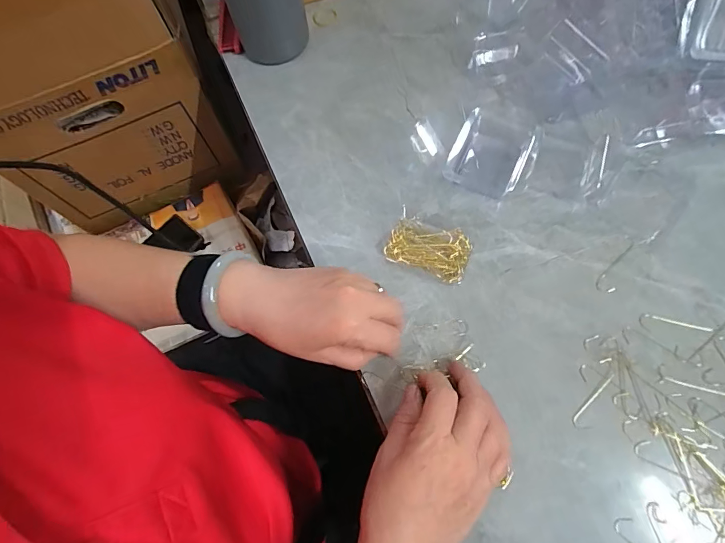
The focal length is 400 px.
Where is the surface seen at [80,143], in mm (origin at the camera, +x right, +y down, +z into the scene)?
(-416, -189, 586)

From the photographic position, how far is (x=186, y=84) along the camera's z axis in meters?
0.582

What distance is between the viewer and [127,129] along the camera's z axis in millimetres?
602

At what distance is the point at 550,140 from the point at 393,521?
377 mm

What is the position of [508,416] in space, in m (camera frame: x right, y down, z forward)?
(0.117, 0.116, 0.318)

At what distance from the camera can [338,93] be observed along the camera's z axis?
1.484 feet

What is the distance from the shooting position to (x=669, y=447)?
302mm

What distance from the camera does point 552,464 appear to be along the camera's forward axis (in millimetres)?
305

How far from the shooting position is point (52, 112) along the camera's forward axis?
0.529m

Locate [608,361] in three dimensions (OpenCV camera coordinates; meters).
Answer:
(0.202, 0.074, 0.327)

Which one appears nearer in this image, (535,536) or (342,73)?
(535,536)

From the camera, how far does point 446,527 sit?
26.2cm

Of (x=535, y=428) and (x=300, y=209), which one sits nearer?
(x=535, y=428)

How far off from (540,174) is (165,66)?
1.658ft

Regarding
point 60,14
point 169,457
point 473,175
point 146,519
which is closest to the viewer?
point 146,519

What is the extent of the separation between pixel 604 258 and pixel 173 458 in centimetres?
37.5

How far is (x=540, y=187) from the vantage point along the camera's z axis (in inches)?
15.53

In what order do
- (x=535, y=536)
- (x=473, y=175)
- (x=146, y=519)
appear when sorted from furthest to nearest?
(x=473, y=175) > (x=535, y=536) > (x=146, y=519)

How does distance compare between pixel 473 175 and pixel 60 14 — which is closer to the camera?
pixel 473 175

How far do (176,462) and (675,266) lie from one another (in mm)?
427

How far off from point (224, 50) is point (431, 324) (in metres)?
0.418

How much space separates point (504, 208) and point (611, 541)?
0.908 feet

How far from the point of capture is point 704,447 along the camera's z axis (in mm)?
301
